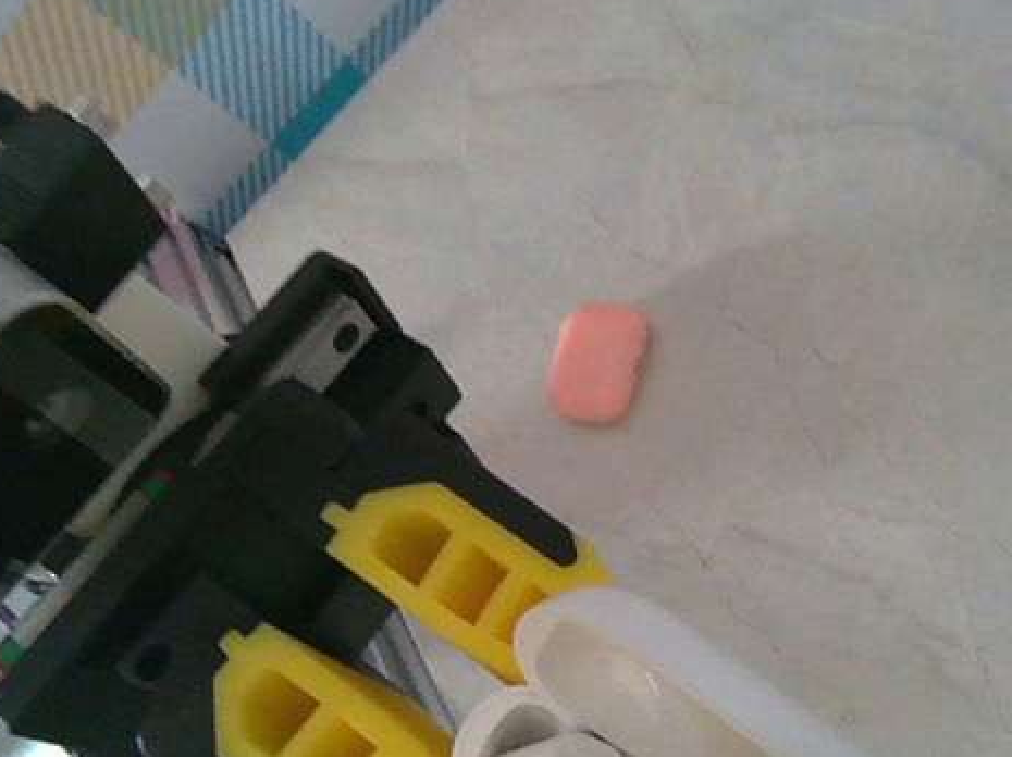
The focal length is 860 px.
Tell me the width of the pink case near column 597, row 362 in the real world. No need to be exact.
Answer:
It's about 4 cm across.
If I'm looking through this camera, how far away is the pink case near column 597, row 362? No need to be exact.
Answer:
Roughly 42 cm from the viewpoint.
